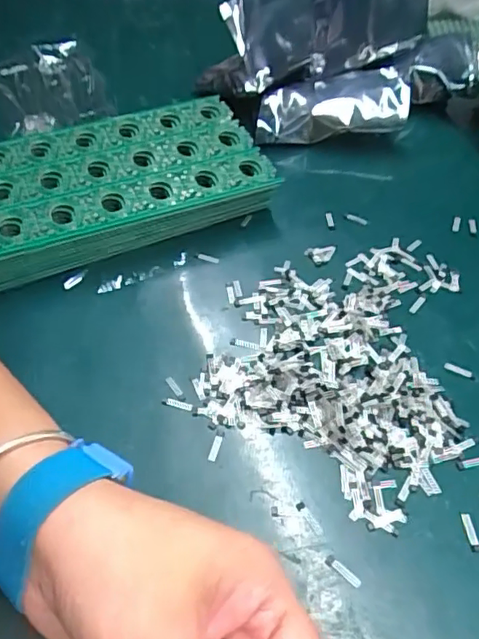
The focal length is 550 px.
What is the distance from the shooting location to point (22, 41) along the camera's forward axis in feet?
1.91

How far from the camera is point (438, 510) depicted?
284 millimetres

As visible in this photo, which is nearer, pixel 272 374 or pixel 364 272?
pixel 272 374

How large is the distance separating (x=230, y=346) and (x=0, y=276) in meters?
0.15

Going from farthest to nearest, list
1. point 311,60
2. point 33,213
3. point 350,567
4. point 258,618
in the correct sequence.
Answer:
point 311,60
point 33,213
point 350,567
point 258,618

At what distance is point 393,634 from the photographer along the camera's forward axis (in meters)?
0.25

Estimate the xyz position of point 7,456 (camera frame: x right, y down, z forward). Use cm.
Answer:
(-8.8, 5.2, 20.8)

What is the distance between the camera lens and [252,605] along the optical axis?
192 mm

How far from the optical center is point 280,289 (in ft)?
1.20

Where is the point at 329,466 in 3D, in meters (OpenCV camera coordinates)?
(0.047, 0.077, 0.296)

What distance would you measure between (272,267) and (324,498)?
158mm

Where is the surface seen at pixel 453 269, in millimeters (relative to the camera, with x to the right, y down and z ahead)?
(142, -33, 378)

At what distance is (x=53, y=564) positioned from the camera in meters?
0.19

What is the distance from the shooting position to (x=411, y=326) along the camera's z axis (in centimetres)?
35.2

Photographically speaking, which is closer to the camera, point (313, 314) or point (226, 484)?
point (226, 484)

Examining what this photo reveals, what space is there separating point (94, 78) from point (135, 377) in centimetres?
34.4

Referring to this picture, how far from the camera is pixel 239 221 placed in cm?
41.5

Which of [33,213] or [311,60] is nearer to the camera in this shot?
[33,213]

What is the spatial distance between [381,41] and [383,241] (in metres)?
0.22

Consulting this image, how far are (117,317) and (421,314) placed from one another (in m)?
0.19

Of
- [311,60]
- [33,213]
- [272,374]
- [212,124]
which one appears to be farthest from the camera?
[311,60]

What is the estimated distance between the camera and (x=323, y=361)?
33.4 centimetres

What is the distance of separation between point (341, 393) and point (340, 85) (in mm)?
284
